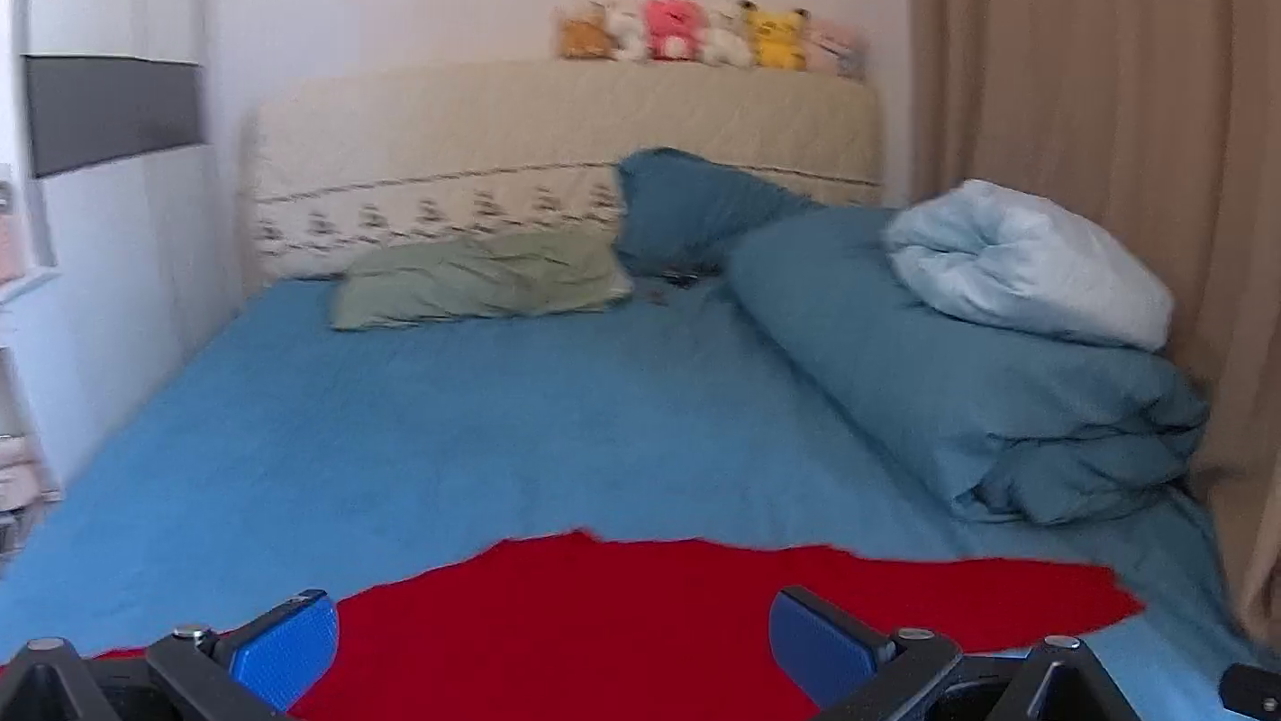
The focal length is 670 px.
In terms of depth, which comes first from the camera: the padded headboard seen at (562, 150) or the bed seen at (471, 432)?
bed

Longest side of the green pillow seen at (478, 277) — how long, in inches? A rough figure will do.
25

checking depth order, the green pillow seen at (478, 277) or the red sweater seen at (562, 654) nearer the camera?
red sweater

